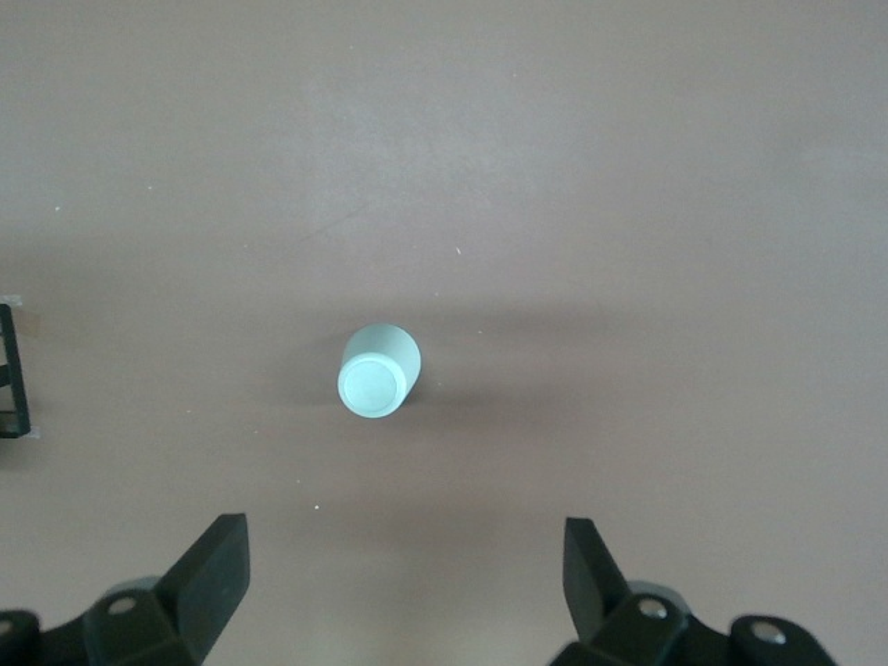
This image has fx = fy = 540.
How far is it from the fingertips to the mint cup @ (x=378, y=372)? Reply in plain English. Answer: approx 27.8 centimeters
